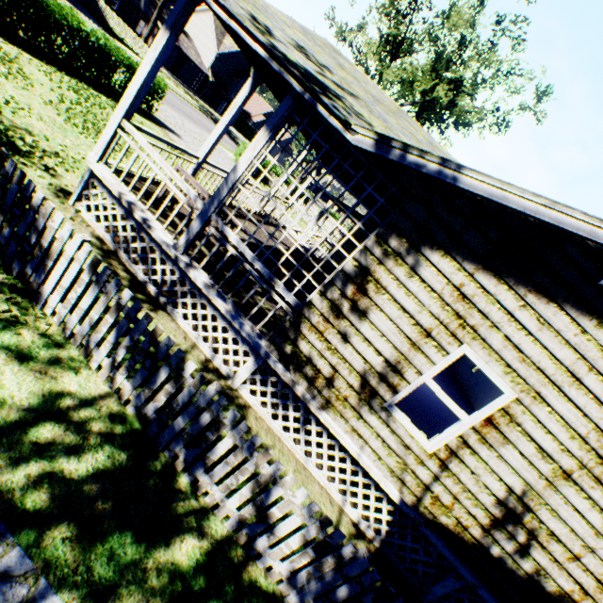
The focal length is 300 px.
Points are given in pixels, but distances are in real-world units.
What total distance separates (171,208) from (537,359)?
297 inches

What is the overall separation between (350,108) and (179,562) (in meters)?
6.23

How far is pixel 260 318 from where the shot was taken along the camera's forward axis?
625 centimetres

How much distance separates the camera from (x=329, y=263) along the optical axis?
34.2 ft

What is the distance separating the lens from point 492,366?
4.42 m

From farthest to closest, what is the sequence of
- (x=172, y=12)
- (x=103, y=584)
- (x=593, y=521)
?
1. (x=172, y=12)
2. (x=593, y=521)
3. (x=103, y=584)

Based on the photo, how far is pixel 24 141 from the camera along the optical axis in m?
6.57

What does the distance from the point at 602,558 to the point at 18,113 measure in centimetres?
1409

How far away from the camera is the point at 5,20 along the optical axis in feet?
32.9

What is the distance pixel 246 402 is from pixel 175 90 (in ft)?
125

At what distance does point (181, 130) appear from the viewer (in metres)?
19.7

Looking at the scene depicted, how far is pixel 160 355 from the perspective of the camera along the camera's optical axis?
143 inches

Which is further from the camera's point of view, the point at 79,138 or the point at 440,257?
the point at 79,138

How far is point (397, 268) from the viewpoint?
4.58m

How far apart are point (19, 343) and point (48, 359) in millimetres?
354

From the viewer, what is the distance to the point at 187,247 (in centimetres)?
562

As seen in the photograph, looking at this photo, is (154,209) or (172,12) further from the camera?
(154,209)

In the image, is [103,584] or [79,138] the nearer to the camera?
[103,584]

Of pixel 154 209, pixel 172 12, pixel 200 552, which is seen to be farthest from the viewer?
pixel 154 209

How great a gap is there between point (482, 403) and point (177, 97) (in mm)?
37163

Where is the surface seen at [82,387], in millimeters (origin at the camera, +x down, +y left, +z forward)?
(1079, 2742, 3773)

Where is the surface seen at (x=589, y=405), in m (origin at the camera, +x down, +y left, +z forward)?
(1.43, -3.96, 4.15)

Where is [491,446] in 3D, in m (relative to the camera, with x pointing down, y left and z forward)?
(2.20, -2.89, 4.58)
